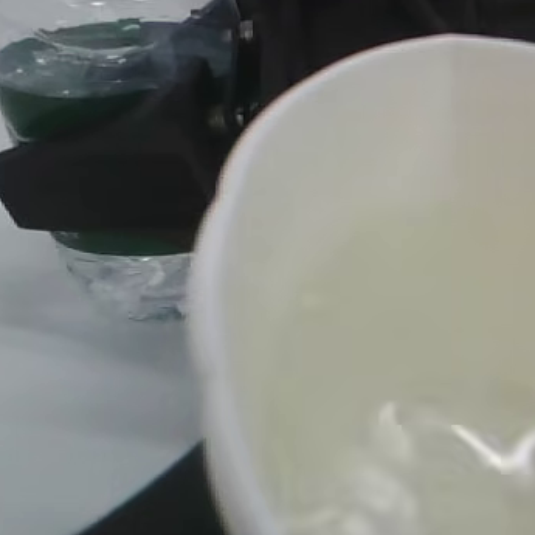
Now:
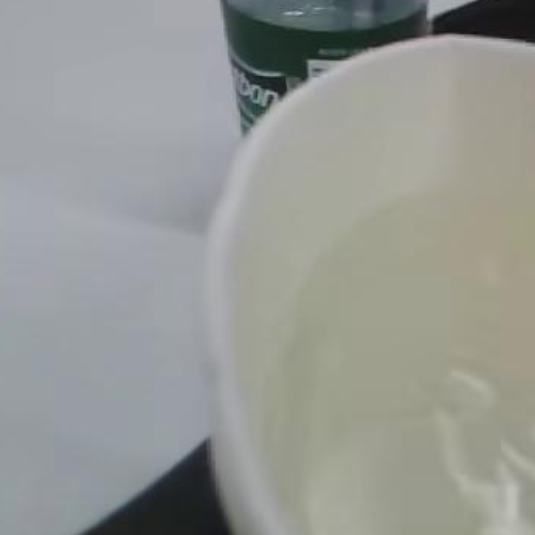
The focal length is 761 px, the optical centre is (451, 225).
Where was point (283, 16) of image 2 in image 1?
[67, 93]
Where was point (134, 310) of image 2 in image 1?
out of view
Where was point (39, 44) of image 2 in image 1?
out of view
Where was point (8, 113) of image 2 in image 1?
out of view
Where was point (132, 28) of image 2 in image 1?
out of view
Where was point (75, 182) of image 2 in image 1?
out of view
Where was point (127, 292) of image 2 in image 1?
out of view
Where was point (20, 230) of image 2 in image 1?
out of view
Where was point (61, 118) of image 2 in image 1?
out of view
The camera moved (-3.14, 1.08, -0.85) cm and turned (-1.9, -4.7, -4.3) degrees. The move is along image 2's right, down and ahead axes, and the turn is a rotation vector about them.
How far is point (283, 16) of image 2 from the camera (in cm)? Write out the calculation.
Same point in image 1: (67, 93)
Lens distortion: small
Without the rotation = (67, 93) rotated by (1.9, 4.7, 4.3) degrees = (151, 47)
Disparity in x = 151 − 283 = -132 px
Pixels from centre = 151 − 451 = -300 px
Depth = (focal length × move right − pixels from centre × move ahead) / disparity = (761 × (-3.14) − (-300) × (-0.85)) / (-132) = (-2389.54 − 255) / (-132) = -2644.54 / (-132) = 20.0 cm
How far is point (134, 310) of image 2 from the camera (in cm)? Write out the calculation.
Same point in image 1: out of view, so can't triangulate
Depth by eye ≈ 22.2 cm
